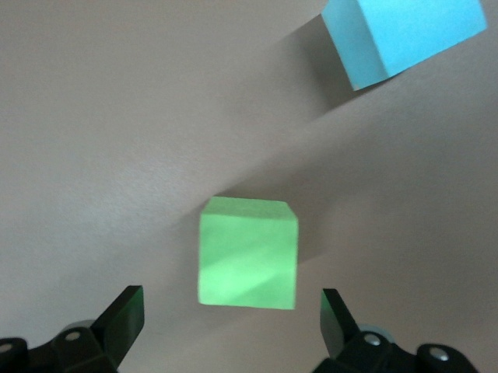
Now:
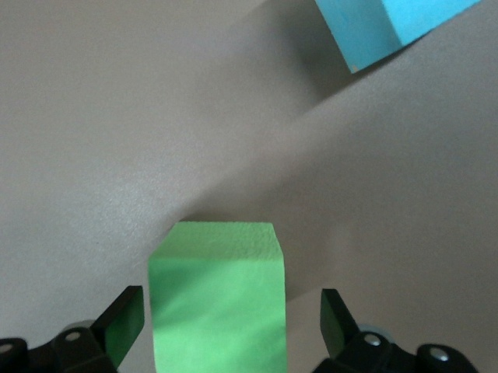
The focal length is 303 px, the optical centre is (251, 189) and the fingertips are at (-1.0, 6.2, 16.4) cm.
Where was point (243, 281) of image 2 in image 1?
[268, 234]
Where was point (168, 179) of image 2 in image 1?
[207, 162]
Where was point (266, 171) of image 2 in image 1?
[284, 161]
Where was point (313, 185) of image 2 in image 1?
[320, 174]
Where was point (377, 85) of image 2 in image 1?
[373, 100]
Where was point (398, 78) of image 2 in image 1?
[389, 96]
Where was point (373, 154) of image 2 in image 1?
[367, 153]
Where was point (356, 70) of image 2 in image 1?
[357, 89]
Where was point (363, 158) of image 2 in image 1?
[359, 156]
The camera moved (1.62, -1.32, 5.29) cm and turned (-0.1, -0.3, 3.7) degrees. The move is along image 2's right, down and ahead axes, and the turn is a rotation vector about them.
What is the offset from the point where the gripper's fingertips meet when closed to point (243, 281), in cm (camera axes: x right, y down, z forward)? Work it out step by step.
Same point in image 1: (268, 234)
Lens distortion: small
Without the rotation = (268, 234) rotated by (0.1, 0.3, -3.7) degrees = (272, 232)
Disparity in y = 232 - 281 = -49 px
Pixels from centre = 232 - 189 = 43 px
Depth = (focal length * move down - pixels from centre * move ahead) / disparity = (303 * (-1.32) - 43 * 5.29) / (-49) = (-399.96 - 227.47) / (-49) = -627.43 / (-49) = 12.8 cm
Right of the camera = (x - centre x) * depth / focal length = (243 - 251) * 12.8 / 303 = -0.3 cm
Down from the camera = (y - centre y) * depth / focal length = (281 - 189) * 12.8 / 303 = 3.9 cm
Offset = (right, down, depth) - fingertips = (-0.3, 3.9, 12.8) - (-1.0, 6.2, 16.4) = (0.7, -2.3, -3.6) cm
Between the fingers? no
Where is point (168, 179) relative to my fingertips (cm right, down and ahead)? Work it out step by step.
Same point in image 1: (207, 162)
Lens distortion: small
Without the rotation = (207, 162) rotated by (0.1, 0.3, -3.7) degrees = (207, 164)
Disparity in x = 207 - 168 = 39 px
Pixels from centre = 207 - 251 = -44 px
Depth = (focal length * move right - pixels from centre * move ahead) / disparity = (303 * 1.62 - (-44) * 5.29) / 39 = (490.86 - (-232.76)) / 39 = 723.62 / 39 = 18.6 cm
Right of the camera = (x - centre x) * depth / focal length = (168 - 251) * 18.6 / 303 = -5.1 cm
Down from the camera = (y - centre y) * depth / focal length = (179 - 189) * 18.6 / 303 = -0.6 cm
Offset = (right, down, depth) - fingertips = (-5.1, -0.6, 18.6) - (-1.0, 6.2, 16.4) = (-4.1, -6.8, 2.2) cm
Between the fingers? no
